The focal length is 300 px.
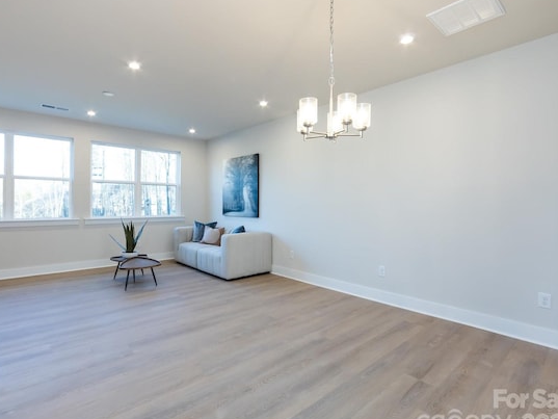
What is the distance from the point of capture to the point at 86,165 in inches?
205

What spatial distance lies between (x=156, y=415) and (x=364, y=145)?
11.3 feet

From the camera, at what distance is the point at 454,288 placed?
3.20 m

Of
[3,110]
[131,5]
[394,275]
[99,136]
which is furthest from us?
[99,136]

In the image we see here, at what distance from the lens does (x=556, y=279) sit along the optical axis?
2650mm

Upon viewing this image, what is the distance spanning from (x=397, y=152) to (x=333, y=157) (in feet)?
3.02

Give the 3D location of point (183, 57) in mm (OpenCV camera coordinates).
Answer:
(-950, -1507, 2906)

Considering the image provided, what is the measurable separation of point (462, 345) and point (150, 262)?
3.86 m

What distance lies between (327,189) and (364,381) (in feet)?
8.73

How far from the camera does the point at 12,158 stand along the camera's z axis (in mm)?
4599

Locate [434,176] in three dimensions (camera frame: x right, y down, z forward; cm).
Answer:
(168, -36, 330)

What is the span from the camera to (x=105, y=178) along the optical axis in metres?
5.48

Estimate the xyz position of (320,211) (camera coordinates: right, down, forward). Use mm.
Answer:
(602, 23, 4435)

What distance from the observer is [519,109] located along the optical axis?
278cm

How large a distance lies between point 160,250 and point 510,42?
6.13 metres

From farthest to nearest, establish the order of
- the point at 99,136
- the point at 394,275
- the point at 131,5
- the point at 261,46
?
the point at 99,136
the point at 394,275
the point at 261,46
the point at 131,5

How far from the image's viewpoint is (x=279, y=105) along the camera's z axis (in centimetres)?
438

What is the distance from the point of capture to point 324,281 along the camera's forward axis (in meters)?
4.37

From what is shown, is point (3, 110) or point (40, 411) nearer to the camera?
point (40, 411)

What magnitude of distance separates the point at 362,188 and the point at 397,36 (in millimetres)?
1811

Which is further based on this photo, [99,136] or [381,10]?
[99,136]

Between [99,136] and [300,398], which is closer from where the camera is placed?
[300,398]

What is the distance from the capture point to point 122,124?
5.38 metres
